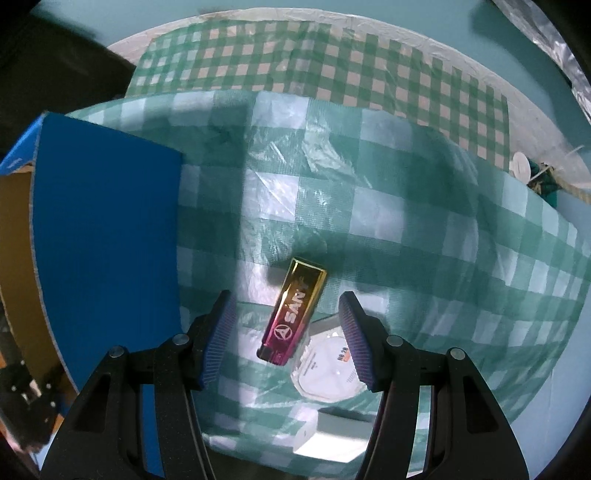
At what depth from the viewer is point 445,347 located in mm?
134

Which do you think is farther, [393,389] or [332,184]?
[332,184]

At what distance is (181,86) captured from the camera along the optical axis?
0.482 metres

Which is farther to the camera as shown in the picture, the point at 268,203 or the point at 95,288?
the point at 268,203

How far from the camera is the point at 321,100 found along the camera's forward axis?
0.408ft

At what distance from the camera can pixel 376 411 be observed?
0.491 ft

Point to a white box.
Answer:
(332, 435)

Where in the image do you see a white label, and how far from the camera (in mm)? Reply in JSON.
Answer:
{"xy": [328, 369], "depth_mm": 128}

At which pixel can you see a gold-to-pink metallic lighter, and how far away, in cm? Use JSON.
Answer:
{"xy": [294, 313], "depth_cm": 13.7}

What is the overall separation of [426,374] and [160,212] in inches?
6.43

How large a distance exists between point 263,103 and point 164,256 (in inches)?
4.79

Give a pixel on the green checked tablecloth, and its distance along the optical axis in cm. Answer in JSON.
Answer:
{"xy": [405, 228], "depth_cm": 12.9}

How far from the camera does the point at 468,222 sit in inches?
4.73

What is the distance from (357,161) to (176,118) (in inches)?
5.28

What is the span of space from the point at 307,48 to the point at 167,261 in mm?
543

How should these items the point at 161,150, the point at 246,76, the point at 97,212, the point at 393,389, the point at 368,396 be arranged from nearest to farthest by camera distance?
the point at 393,389, the point at 97,212, the point at 161,150, the point at 368,396, the point at 246,76

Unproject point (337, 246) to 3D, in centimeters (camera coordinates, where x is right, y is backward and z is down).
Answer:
(3.1, -13.7, 0.4)

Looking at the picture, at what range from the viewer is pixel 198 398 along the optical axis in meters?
0.175

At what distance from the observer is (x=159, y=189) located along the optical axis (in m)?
0.124

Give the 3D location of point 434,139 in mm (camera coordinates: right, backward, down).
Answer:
(98, -116, -66)

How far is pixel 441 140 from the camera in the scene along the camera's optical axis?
0.115 m
